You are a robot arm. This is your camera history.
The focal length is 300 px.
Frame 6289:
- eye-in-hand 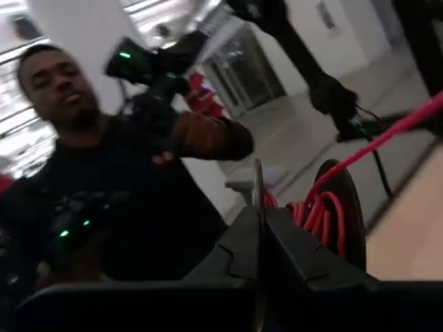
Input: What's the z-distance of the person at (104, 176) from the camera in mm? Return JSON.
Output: {"value_mm": 687}
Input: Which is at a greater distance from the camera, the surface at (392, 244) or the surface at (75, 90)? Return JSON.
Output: {"value": "surface at (75, 90)"}
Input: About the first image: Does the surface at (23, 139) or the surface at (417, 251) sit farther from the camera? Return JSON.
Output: {"value": "surface at (23, 139)"}
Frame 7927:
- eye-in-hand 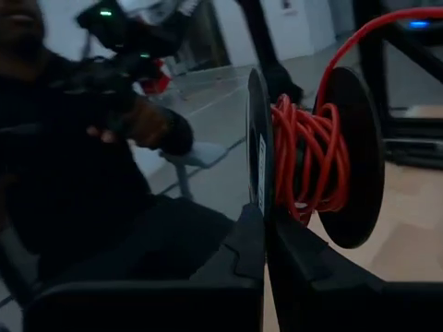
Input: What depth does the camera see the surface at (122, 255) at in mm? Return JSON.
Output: {"value_mm": 695}
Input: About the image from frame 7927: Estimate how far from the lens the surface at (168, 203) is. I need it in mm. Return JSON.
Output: {"value_mm": 852}
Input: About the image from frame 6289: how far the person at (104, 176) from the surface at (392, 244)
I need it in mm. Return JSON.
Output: {"value_mm": 583}
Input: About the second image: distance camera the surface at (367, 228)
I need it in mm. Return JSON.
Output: {"value_mm": 110}
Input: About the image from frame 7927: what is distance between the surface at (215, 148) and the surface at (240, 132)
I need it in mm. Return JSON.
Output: {"value_mm": 2131}
